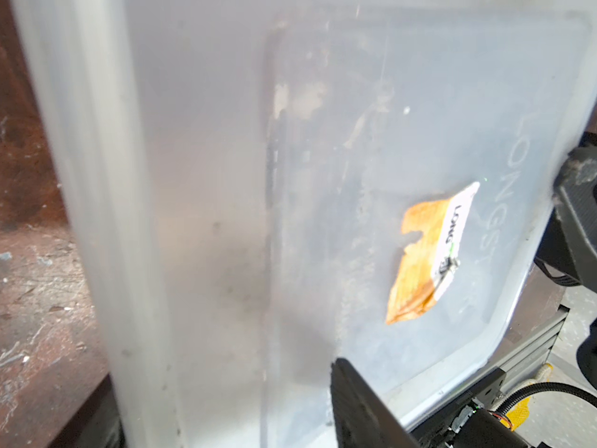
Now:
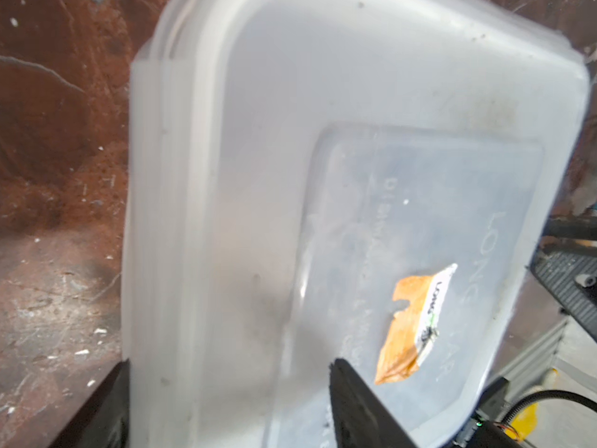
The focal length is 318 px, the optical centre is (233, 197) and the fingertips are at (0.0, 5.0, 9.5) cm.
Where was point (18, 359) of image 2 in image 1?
[34, 307]
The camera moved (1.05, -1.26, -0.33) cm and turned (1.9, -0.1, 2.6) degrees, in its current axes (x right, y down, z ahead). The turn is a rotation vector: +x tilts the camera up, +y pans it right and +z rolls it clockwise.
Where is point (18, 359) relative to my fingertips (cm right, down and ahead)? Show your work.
Same point in image 1: (34, 307)
Lens distortion: small, but non-square pixels can throw off triangulation
Estimated depth ≈ 12.9 cm
Right of the camera ≈ -8.8 cm
Down from the camera ≈ 6.2 cm
From the fingertips = (right, down, depth) - fingertips = (-8.8, 6.2, 12.9) - (0.0, 5.0, 9.5) = (-8.8, 1.2, 3.4) cm
Between the fingers? no
